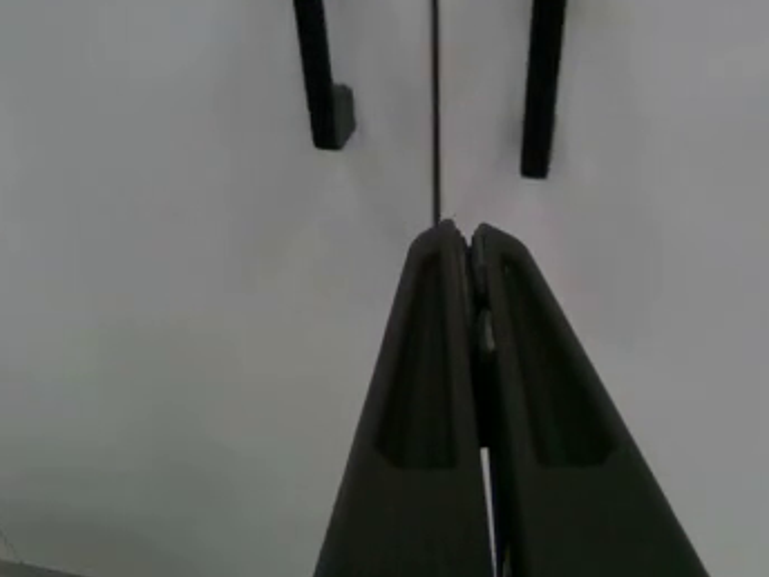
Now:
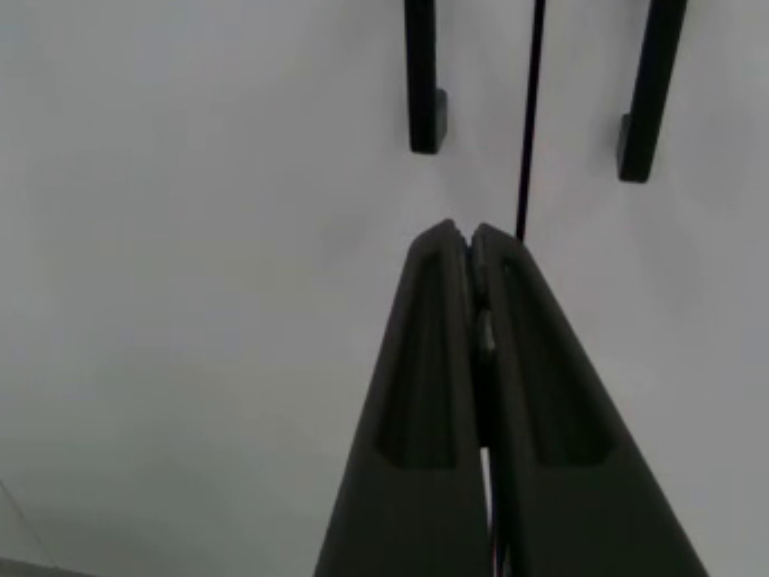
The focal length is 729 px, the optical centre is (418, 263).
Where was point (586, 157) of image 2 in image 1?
[491, 154]
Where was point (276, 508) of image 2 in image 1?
[227, 506]
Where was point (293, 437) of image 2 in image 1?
[237, 434]
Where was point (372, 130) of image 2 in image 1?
[282, 127]
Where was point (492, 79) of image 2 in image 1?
[394, 75]
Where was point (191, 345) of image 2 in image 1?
[129, 342]
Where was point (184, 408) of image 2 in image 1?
[129, 404]
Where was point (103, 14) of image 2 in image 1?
[13, 10]
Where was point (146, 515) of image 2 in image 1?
[103, 511]
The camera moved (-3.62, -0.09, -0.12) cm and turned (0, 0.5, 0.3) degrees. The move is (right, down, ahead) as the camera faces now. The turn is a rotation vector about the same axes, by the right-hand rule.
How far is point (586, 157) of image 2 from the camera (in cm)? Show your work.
Same point in image 1: (491, 154)
Lens distortion: small
With the camera's turn undone = (491, 154) rotated by (0, -0.5, -0.3) degrees = (484, 154)
Shift in x = 484 - 586 = -102 px
Pixels from centre = 484 - 418 = 66 px
Depth = (focal length * move right - pixels from centre * move ahead) / shift = (729 * (-3.62) - 66 * (-0.12)) / (-102) = (-2638.98 - (-7.92)) / (-102) = -2631.06 / (-102) = 25.8 cm
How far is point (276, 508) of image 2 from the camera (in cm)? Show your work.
Same point in image 1: (227, 506)
Lens distortion: small
With the camera's turn undone = (227, 506) rotated by (0, -0.5, -0.3) degrees = (221, 508)
Shift in x = 221 - 276 = -55 px
Pixels from centre = 221 - 418 = -197 px
Depth = (focal length * move right - pixels from centre * move ahead) / shift = (729 * (-3.62) - (-197) * (-0.12)) / (-55) = (-2638.98 - 23.64) / (-55) = -2662.62 / (-55) = 48.4 cm
